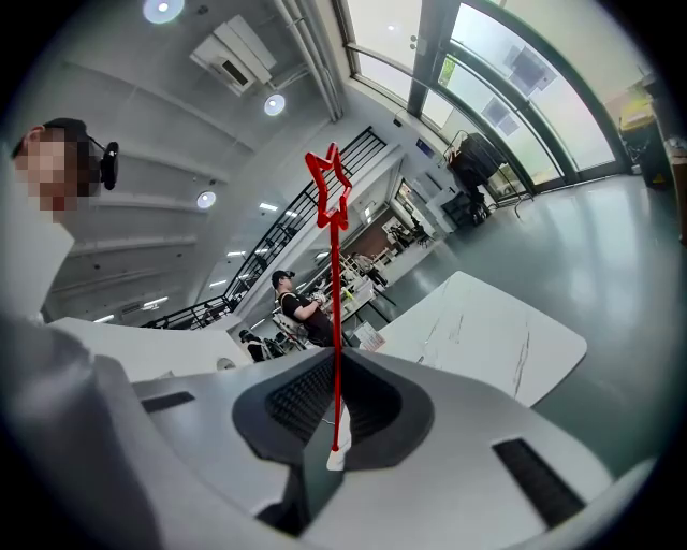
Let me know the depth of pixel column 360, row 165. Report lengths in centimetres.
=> The depth is 409.7 cm.
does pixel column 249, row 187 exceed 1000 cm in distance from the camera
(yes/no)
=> no
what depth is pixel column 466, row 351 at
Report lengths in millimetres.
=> The depth is 369 mm.
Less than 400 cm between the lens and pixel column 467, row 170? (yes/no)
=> yes
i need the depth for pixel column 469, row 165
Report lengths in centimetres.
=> It's roughly 192.5 cm from the lens.
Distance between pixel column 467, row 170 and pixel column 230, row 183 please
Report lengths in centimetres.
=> Approximately 681.7 cm.
